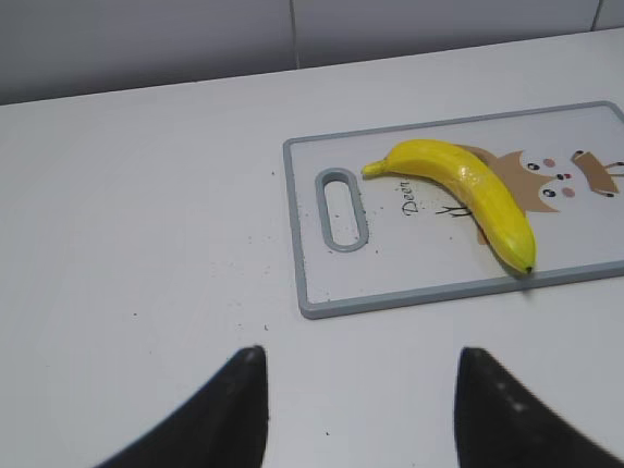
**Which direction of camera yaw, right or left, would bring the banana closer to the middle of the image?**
right

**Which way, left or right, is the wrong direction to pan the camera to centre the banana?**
left

